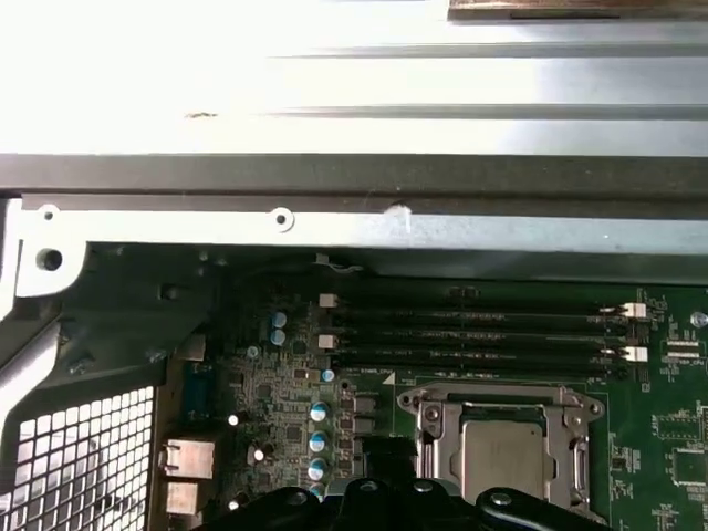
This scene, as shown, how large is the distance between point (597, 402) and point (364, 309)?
126 mm

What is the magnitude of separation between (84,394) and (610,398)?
0.767 ft

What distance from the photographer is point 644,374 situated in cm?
21.8

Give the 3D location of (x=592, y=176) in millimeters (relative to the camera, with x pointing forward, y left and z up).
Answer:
(82, -45, 18)

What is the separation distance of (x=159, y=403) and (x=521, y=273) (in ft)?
0.592

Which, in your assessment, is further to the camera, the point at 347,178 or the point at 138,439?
the point at 138,439

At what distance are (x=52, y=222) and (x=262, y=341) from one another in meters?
0.151

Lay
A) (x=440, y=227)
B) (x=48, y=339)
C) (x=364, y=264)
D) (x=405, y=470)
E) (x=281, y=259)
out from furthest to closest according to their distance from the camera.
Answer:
(x=364, y=264)
(x=281, y=259)
(x=405, y=470)
(x=48, y=339)
(x=440, y=227)

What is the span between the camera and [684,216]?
8.1 centimetres

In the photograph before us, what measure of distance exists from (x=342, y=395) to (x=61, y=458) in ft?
0.408

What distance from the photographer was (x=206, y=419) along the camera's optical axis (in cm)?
22.8

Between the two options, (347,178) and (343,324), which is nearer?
(347,178)

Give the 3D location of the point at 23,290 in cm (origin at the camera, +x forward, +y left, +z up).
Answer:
(9.3, 7.1, -0.4)

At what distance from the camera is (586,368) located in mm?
218

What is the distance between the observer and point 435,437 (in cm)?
21.8

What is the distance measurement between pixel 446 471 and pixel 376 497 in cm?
12.7

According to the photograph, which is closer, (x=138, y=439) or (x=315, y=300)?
(x=138, y=439)

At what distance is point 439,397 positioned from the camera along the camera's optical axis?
8.76 inches

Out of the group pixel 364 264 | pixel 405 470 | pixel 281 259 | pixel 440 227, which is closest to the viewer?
pixel 440 227

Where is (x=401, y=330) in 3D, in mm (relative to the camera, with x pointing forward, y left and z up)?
(228, -24, -31)

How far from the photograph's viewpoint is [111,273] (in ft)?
0.397

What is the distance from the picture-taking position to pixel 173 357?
211mm

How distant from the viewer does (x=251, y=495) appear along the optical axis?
0.225 meters
